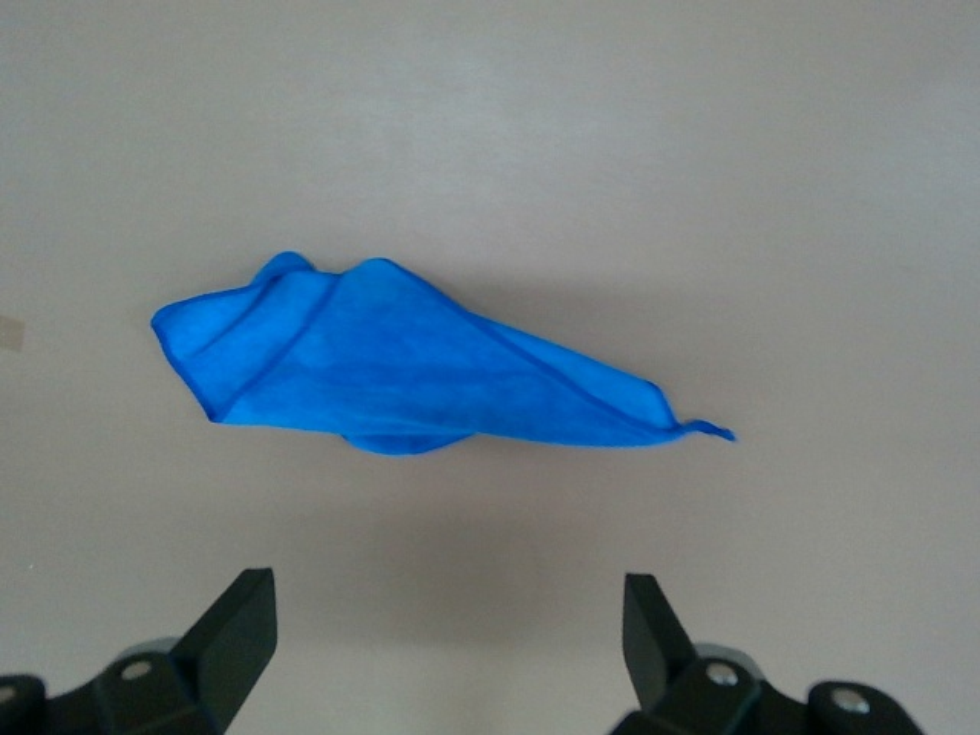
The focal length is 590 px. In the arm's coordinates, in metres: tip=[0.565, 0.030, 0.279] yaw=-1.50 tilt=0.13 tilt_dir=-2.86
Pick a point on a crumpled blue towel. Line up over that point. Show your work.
Crumpled blue towel: pixel (406, 375)
Where the gripper would land: (464, 360)
Offset right in the image ≈ -0.042 m
Offset up in the image ≈ -0.010 m
Image right, in the arm's axes = (cos(yaw), sin(yaw)) = (cos(-1.50), sin(-1.50)) = (0.071, -0.997)
Image up, in the arm's axes = (-sin(yaw), cos(yaw)) = (0.997, 0.071)
Move = offset right × image right + offset up × image up = -0.042 × (0.071, -0.997) + (-0.010) × (0.997, 0.071) = (-0.013, 0.041) m
Target = tip + move = (0.565, 0.030) + (-0.013, 0.041) = (0.552, 0.071) m
Distance to move = √((-0.013)² + 0.041²) = 0.043 m
Lined up already (within 0.02 m)? 0.043 ≥ 0.02, so no
